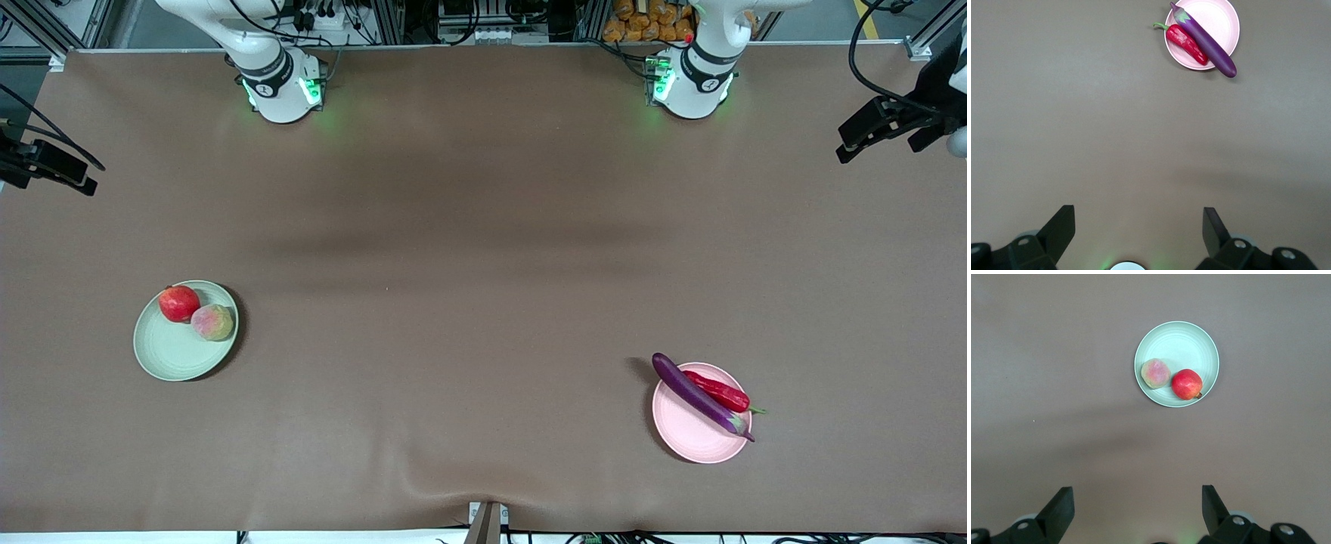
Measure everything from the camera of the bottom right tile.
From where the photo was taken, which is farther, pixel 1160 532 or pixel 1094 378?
pixel 1160 532

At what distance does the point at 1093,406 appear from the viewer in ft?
2.028

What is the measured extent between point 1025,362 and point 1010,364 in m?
0.043

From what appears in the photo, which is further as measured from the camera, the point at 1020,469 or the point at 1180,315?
the point at 1020,469

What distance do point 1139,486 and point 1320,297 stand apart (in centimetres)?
71.9

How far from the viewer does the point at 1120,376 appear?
0.604m

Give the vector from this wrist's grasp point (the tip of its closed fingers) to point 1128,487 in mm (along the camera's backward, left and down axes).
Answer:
(-499, 63, 175)

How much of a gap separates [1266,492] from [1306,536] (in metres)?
0.674

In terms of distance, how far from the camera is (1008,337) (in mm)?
584

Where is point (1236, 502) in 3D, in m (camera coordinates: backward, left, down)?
(-0.673, -0.263, 0.287)

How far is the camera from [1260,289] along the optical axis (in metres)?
0.564

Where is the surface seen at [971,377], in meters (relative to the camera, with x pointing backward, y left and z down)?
(-0.602, 0.504, -0.091)

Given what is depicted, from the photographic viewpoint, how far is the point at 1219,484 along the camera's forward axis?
662 millimetres

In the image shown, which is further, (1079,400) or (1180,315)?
(1079,400)

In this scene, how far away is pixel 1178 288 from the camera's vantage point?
1.849 feet

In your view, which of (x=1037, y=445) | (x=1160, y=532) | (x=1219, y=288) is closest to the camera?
(x=1219, y=288)

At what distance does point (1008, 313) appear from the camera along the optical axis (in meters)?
0.573

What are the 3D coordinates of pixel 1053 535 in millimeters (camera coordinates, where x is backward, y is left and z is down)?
(-118, 54, 69)

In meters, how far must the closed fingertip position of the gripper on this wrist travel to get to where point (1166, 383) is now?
0.462

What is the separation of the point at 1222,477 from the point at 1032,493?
585 mm

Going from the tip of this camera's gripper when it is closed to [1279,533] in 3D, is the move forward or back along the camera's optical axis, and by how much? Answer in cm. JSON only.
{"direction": "back", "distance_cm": 7.1}

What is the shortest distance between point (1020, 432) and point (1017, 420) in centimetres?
3.9

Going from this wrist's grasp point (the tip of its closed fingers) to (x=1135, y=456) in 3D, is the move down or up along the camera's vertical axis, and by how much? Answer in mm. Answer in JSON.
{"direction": "down", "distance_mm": 78}

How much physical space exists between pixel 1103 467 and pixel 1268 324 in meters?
0.614

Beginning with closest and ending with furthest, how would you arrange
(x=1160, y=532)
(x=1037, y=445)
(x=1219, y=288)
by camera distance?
1. (x=1219, y=288)
2. (x=1037, y=445)
3. (x=1160, y=532)

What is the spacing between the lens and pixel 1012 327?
579mm

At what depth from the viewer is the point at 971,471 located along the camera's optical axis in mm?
652
